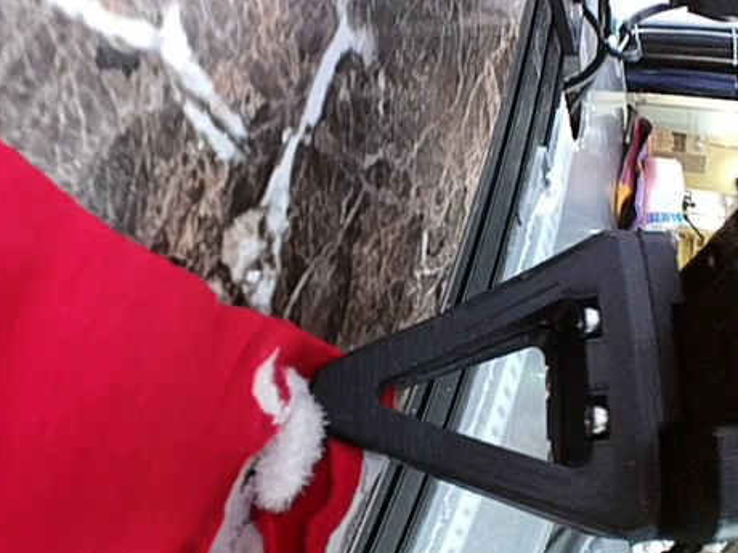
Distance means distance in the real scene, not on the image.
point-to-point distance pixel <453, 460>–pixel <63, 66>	10.2 cm
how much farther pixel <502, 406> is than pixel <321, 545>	16.9 cm
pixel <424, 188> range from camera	17.5 cm
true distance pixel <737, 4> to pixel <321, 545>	38.7 cm
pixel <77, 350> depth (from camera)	7.2 cm
